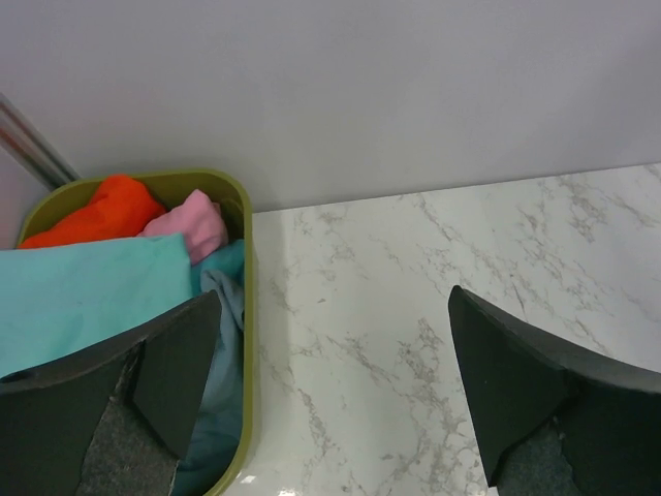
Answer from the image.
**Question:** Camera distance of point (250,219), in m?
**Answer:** Somewhere near 0.483 m.

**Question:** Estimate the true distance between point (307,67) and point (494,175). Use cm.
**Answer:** Somewhere around 39.1 cm.

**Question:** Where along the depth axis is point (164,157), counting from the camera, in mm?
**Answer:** The depth is 553 mm.

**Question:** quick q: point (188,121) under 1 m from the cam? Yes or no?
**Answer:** yes

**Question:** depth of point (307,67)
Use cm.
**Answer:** That's 45.9 cm.

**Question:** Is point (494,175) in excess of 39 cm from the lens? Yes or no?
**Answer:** yes

